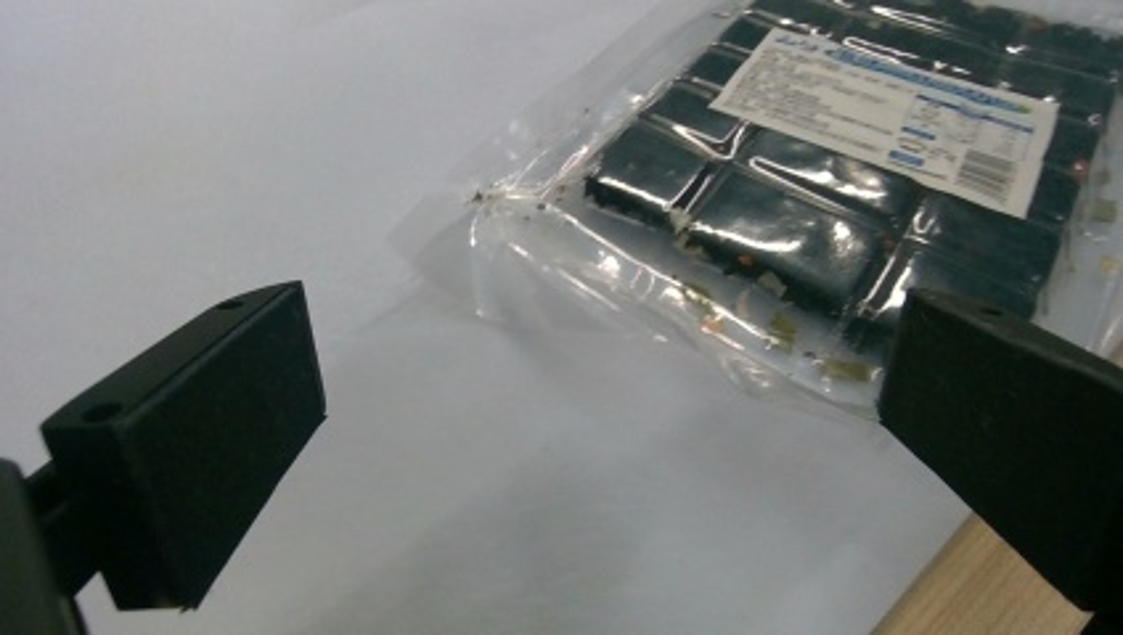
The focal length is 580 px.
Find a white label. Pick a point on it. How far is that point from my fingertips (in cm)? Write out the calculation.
Where the fingertips would meet: pixel (613, 328), depth ≈ 11.2 cm
White label: pixel (957, 133), depth ≈ 17.7 cm
Forward = object depth − fingertip depth = 17.7 − 11.2 = 6.5 cm
Right of the fingertips ≈ 11.3 cm
Down from the fingertips ≈ -5.9 cm
Total distance = √(forward² + right² + down²) = √(6.5² + 11.3² + (-5.9)²) = 14.3 cm
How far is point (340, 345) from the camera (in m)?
0.165
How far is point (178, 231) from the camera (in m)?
0.192
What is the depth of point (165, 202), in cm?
20.0
